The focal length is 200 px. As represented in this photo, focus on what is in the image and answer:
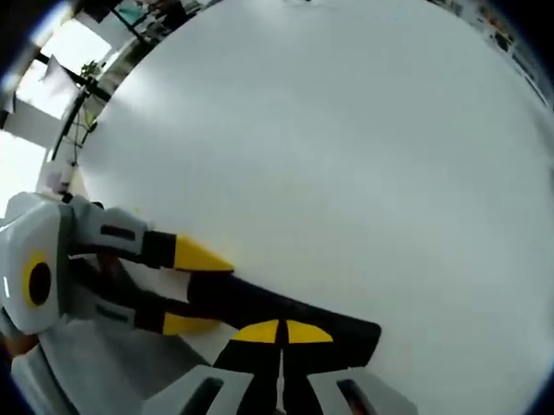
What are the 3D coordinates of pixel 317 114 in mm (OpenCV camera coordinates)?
(36, -86, 162)

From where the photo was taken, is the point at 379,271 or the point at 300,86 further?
the point at 300,86

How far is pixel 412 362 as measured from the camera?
9.2 centimetres

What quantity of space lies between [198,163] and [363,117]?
16.2 centimetres

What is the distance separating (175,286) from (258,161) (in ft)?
0.46

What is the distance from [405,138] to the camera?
13.7 cm

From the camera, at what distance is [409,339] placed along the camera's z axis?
3.92 inches

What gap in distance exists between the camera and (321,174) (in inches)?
5.83

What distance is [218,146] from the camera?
0.595ft

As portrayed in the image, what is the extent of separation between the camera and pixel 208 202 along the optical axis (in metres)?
0.17

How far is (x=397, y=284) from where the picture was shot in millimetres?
114

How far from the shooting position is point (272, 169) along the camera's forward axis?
6.29 inches

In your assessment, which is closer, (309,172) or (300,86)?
(309,172)

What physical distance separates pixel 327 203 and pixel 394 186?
5.5 centimetres

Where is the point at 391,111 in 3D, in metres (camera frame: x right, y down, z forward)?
(0.105, -0.093, 0.145)

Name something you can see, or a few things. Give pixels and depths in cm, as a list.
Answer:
- table (353,154): 14.5 cm
- remote control (348,337): 10.2 cm

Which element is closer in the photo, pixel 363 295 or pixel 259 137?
pixel 363 295

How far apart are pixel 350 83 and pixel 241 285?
0.21 metres
